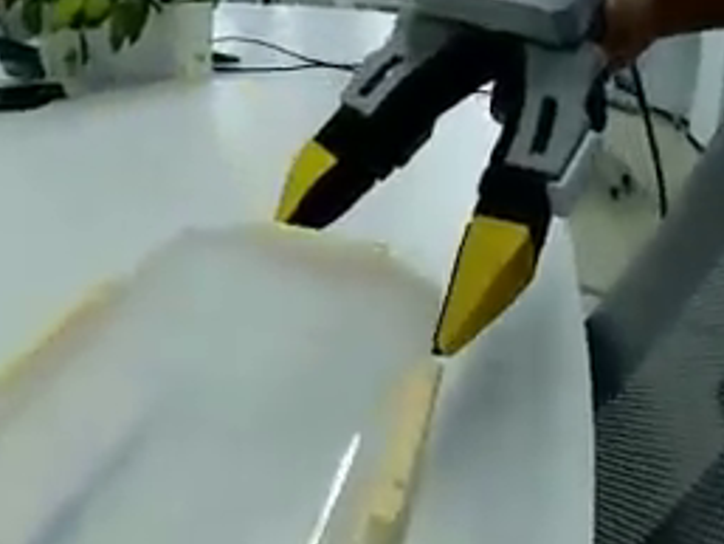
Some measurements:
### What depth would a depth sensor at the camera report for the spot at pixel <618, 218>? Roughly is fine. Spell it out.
Two hundred sixty-four centimetres

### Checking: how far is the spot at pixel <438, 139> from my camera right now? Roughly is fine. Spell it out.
Sixty centimetres

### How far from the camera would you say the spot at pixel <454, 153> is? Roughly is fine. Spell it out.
Fifty-seven centimetres

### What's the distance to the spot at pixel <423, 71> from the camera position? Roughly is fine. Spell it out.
Twenty-four centimetres

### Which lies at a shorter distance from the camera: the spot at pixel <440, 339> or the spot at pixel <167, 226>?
The spot at pixel <440, 339>

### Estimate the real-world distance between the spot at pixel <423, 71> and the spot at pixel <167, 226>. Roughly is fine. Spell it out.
Twenty-one centimetres

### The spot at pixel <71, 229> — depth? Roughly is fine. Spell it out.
Thirty-six centimetres

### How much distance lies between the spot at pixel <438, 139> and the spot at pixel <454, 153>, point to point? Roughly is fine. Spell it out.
Four centimetres

